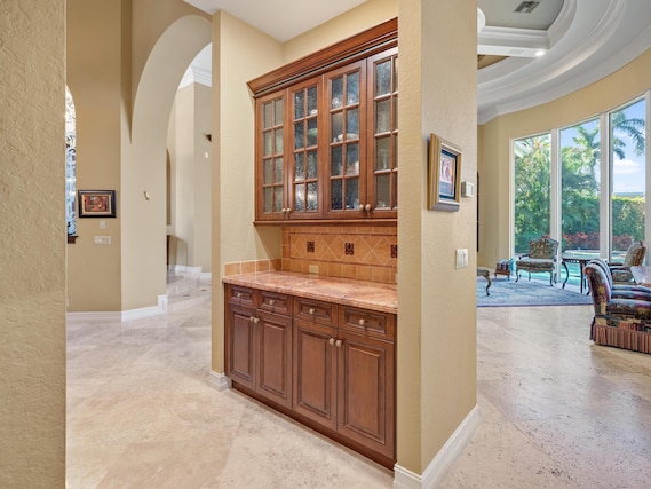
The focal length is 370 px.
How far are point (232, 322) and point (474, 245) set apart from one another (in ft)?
6.16

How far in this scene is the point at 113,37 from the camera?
191 inches

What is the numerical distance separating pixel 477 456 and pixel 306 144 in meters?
2.33

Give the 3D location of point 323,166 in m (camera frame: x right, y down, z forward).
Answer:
(-0.01, -0.56, 2.64)

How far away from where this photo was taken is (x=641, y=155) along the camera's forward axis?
19.3 feet

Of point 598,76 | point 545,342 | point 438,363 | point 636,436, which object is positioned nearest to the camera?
point 438,363

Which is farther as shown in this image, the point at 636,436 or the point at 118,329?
the point at 118,329

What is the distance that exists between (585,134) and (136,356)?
8.57 meters

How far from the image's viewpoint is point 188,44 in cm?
449

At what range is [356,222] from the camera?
2431mm

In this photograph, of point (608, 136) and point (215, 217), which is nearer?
point (215, 217)

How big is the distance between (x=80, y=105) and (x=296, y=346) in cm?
469

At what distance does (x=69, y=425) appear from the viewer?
2.45 metres

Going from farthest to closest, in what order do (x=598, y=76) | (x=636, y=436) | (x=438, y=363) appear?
(x=598, y=76) → (x=636, y=436) → (x=438, y=363)

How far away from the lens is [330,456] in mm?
2100

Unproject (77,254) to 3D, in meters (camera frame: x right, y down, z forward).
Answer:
(-3.34, 0.14, 5.05)

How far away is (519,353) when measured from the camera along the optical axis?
147 inches

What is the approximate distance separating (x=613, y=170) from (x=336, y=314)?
23.2 feet

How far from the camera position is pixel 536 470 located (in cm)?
196

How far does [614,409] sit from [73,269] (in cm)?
607

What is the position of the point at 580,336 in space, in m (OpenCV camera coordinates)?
(3.07, 1.10, 4.29)

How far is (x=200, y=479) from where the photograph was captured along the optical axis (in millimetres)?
1932

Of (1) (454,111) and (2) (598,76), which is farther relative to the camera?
(2) (598,76)
